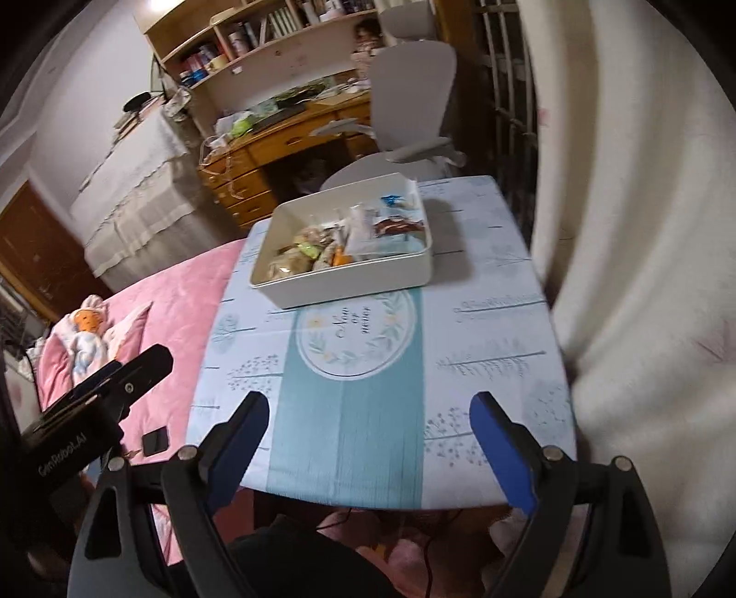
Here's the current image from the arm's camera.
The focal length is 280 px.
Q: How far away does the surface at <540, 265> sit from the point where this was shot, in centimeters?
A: Maybe 40.1 cm.
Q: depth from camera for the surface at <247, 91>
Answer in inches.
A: The depth is 48.7 in.
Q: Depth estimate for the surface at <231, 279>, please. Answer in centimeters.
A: Approximately 62.7 cm.
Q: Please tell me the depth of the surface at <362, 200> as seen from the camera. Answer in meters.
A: Maybe 0.572 m.
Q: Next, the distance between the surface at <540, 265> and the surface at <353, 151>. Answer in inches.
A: Straight line: 45.7 in.
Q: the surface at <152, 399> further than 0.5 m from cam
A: Yes
